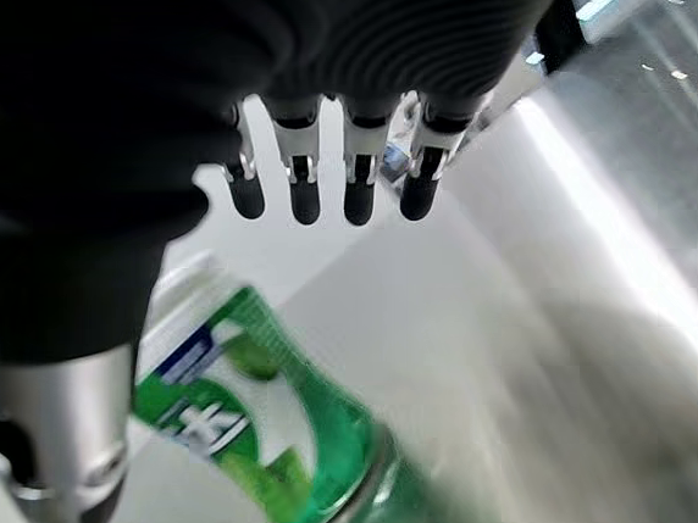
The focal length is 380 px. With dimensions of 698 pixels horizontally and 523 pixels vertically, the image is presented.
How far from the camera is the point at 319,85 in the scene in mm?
83

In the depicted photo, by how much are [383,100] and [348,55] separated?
0.037 meters

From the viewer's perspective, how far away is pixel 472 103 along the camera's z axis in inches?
4.07

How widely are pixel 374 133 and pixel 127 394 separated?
133 millimetres

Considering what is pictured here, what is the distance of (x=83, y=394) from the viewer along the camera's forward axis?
64mm

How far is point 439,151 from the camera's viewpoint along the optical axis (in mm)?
162

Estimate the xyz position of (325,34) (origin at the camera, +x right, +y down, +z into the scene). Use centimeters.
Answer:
(-0.4, -3.6, 6.3)

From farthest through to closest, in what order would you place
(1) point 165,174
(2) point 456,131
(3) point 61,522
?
1. (2) point 456,131
2. (3) point 61,522
3. (1) point 165,174

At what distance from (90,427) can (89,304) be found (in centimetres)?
2.7

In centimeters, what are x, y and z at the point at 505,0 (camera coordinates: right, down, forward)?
(2.5, -4.2, 6.7)

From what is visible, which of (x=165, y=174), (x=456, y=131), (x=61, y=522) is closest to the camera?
(x=165, y=174)

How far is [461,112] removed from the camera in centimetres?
11.6

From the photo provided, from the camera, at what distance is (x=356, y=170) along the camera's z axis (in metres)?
0.190

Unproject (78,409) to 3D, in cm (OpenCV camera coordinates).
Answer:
(-4.8, 2.6, 6.4)

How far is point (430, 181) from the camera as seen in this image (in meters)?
0.179

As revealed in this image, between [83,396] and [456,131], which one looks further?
[456,131]

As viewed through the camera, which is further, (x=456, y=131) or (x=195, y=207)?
(x=456, y=131)

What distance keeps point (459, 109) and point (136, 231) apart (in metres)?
0.089

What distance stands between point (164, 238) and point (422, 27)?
0.057m

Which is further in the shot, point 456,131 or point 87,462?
point 456,131

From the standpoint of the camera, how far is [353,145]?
6.91 inches

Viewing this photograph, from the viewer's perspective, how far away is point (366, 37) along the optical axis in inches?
2.79

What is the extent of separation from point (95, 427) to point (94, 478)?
0.018 m
